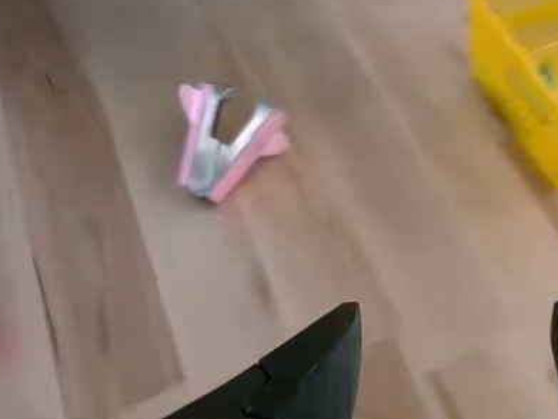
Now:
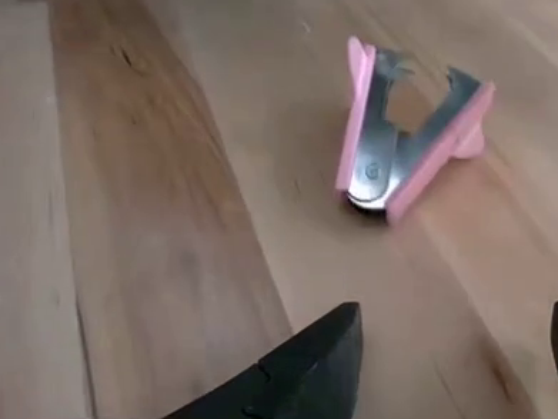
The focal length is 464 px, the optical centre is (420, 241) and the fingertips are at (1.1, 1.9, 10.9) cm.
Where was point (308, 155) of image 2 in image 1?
[171, 154]
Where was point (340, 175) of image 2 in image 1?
[181, 175]
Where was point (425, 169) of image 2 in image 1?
[238, 167]
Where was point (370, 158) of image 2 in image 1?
[199, 162]
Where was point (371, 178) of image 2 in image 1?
[201, 176]
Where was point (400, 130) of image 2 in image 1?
[220, 143]
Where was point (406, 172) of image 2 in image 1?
[223, 171]
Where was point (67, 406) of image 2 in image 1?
[37, 329]
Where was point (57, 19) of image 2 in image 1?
out of view
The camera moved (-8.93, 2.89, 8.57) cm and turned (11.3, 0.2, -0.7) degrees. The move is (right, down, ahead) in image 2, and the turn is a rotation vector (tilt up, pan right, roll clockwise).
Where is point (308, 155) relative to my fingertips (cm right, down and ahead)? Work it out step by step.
Match in image 1: (171, 154)
Lens distortion: small
Corrected for the turn = (171, 154) rotated by (-11.3, -0.2, 0.7) degrees = (174, 243)
Parallax in x = 174 - 308 = -134 px
Pixels from centre = 174 - 420 = -246 px
Depth = (focal length × move right - pixels from centre × move ahead) / parallax = (464 × (-8.93) - (-246) × 8.57) / (-134) = (-4143.52 - (-2108.22)) / (-134) = -2035.3 / (-134) = 15.2 cm
Right of the camera = (x - centre x) × depth / focal length = (308 - 420) × 15.2 / 464 = -3.7 cm
Down from the camera = (y - centre y) × depth / focal length = (155 - 241) × 15.2 / 464 = -2.8 cm
Offset = (right, down, depth) - fingertips = (-3.7, -2.8, 15.2) - (1.1, 1.9, 10.9) = (-4.8, -4.7, 4.3) cm
Between the fingers? no
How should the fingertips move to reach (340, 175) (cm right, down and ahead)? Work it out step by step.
Match in image 1: (181, 175)
Lens distortion: small
Corrected for the turn = (181, 175) rotated by (-11.3, -0.2, 0.7) degrees = (181, 264)
Parallax in x = 181 - 340 = -159 px
Pixels from centre = 181 - 420 = -239 px
Depth = (focal length × move right - pixels from centre × move ahead) / parallax = (464 × (-8.93) - (-239) × 8.57) / (-159) = (-4143.52 - (-2048.23)) / (-159) = -2095.29 / (-159) = 13.2 cm
Right of the camera = (x - centre x) × depth / focal length = (340 - 420) × 13.2 / 464 = -2.3 cm
Down from the camera = (y - centre y) × depth / focal length = (175 - 241) × 13.2 / 464 = -1.9 cm
Offset = (right, down, depth) - fingertips = (-2.3, -1.9, 13.2) - (1.1, 1.9, 10.9) = (-3.4, -3.8, 2.3) cm
Between the fingers? no
